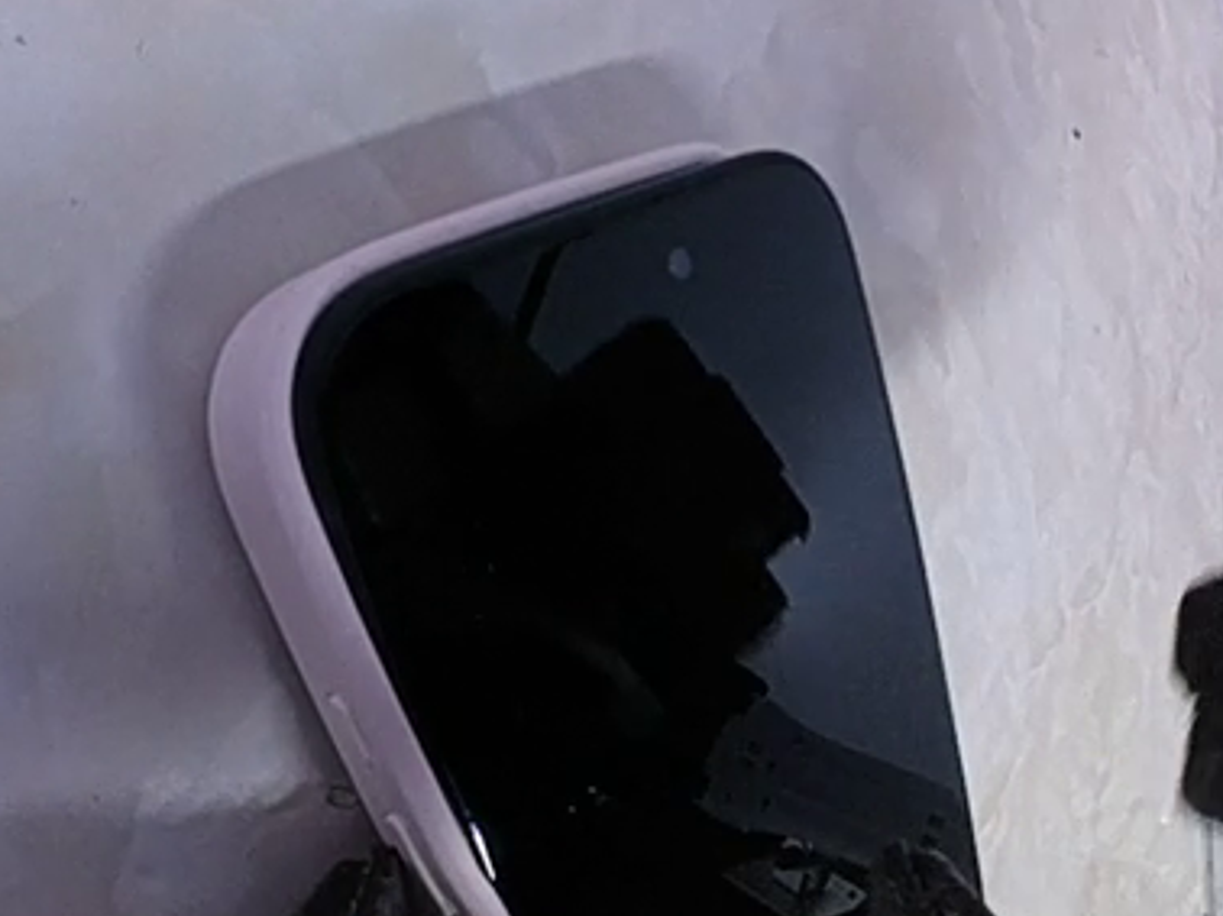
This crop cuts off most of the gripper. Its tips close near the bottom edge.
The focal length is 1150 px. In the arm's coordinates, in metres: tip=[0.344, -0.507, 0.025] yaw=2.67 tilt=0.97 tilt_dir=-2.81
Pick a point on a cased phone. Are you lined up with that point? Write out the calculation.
Cased phone: pixel (619, 639)
Spot straight below the gripper: (559, 888)
Gap right in the picture ≈ 0.013 m
Gap up in the picture ≈ 0.023 m
Picture right, in the arm's axes = (cos(yaw), sin(yaw)) = (cos(2.67), sin(2.67)) = (-0.891, 0.454)
Picture up, in the arm's axes = (-sin(yaw), cos(yaw)) = (-0.454, -0.891)
Move = gap right × picture right + gap up × picture up = 0.013 × (-0.891, 0.454) + 0.023 × (-0.454, -0.891) = (-0.022, -0.015) m
Goal = tip + move = (0.344, -0.507) + (-0.022, -0.015) = (0.322, -0.522) m
Length of the move = √((-0.022)² + (-0.015)²) = 0.027 m
Lined up (within 0.02 m)? 0.027 ≥ 0.02, so no
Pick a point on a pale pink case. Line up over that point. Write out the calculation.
Pale pink case: pixel (270, 542)
Spot straight below the gripper: (559, 888)
Gap right in the picture ≈ -0.028 m
Gap up in the picture ≈ 0.034 m
Picture right, in the arm's axes = (cos(yaw), sin(yaw)) = (cos(2.67), sin(2.67)) = (-0.891, 0.454)
Picture up, in the arm's axes = (-sin(yaw), cos(yaw)) = (-0.454, -0.891)
Move = gap right × picture right + gap up × picture up = -0.028 × (-0.891, 0.454) + 0.034 × (-0.454, -0.891) = (0.010, -0.043) m
Goal = tip + move = (0.344, -0.507) + (0.010, -0.043) = (0.354, -0.550) m
Length of the move = √(0.010² + (-0.043)²) = 0.044 m
Already lined up (within 0.02 m)? 0.044 ≥ 0.02, so no
